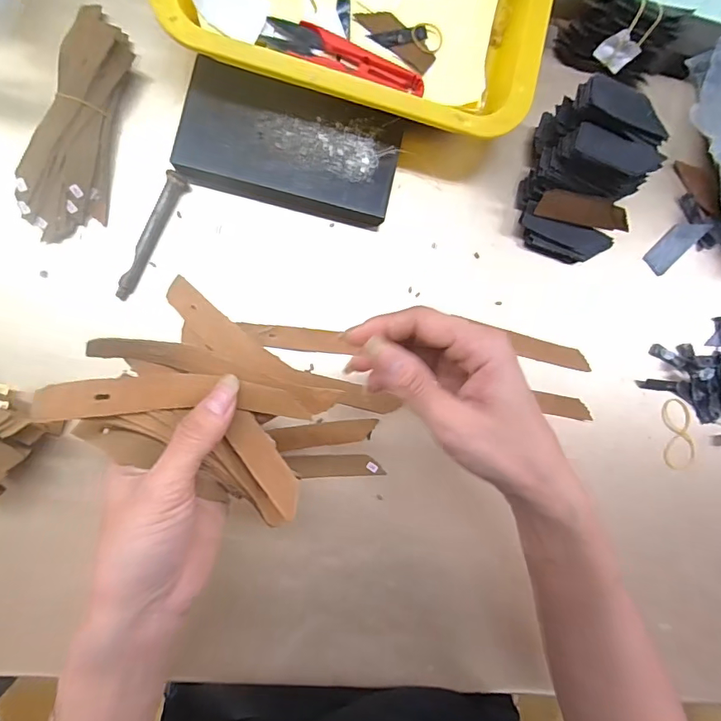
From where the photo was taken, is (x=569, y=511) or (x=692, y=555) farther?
(x=692, y=555)

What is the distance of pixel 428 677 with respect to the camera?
0.357 metres

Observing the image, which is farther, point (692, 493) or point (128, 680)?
point (692, 493)

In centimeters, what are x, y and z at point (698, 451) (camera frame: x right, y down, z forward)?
(28.6, 7.7, 39.6)

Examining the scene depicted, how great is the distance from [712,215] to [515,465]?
0.334 meters

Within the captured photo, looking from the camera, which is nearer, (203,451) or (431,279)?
(203,451)

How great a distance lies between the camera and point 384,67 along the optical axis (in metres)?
0.328

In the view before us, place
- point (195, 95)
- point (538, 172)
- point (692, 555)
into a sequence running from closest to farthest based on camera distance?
point (195, 95)
point (538, 172)
point (692, 555)

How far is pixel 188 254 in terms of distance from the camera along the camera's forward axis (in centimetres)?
34.0

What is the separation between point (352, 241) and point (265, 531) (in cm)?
22.6

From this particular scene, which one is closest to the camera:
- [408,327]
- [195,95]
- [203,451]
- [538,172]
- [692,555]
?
[203,451]

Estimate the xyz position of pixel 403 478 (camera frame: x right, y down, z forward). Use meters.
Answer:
(0.032, 0.089, 0.353)

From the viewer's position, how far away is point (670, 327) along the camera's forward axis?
400 mm

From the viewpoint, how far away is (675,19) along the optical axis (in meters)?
0.366

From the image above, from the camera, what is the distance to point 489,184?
1.230ft

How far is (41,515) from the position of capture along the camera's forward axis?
32.9 centimetres

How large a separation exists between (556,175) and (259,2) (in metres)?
0.240

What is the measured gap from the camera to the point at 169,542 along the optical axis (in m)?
0.209

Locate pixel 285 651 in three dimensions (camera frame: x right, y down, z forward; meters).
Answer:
(-0.054, 0.209, 0.336)

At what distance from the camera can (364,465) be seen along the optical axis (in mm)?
352

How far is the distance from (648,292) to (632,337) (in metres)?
0.043

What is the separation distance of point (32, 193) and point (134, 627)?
0.885ft
